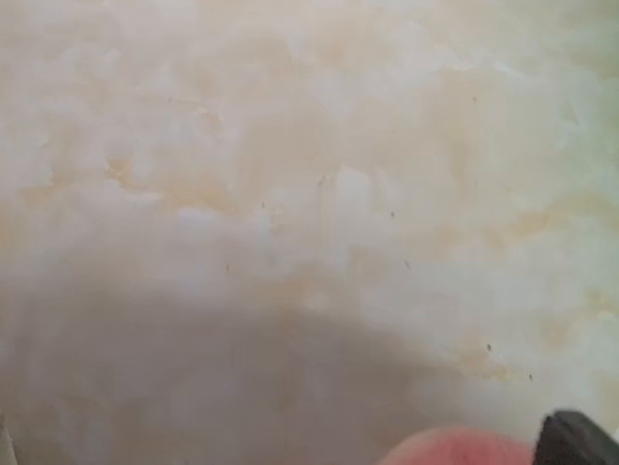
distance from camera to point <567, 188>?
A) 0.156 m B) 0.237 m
B) 0.237 m
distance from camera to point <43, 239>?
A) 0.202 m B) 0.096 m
A) 0.202 m
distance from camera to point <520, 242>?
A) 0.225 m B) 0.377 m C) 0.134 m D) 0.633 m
A) 0.225 m
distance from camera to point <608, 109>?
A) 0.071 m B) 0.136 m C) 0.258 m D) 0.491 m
C) 0.258 m
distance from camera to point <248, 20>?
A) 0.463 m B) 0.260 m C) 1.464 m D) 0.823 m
B) 0.260 m
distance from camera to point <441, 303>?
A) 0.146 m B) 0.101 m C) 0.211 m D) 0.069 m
C) 0.211 m
